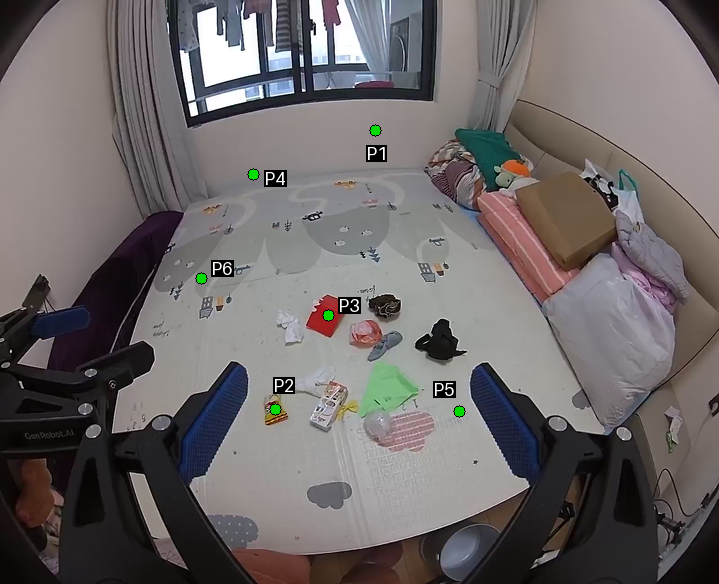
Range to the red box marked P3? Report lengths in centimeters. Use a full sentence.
The distance from the camera to the red box marked P3 comes out to 83.9 cm.
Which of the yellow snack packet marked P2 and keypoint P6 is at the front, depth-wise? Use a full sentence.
Of the yellow snack packet marked P2 and keypoint P6, the shallower in depth is the yellow snack packet marked P2.
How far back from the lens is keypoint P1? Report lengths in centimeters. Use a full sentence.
From the lens, keypoint P1 is about 149.1 cm away.
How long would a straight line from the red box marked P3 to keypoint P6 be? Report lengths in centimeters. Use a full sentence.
The distance of the red box marked P3 from keypoint P6 is about 59.6 cm.
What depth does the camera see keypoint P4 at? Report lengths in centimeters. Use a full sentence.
The range from the camera to keypoint P4 is 154.3 cm.
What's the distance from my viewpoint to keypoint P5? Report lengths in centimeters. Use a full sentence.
Keypoint P5 lies at roughly 65.7 cm from the camera.
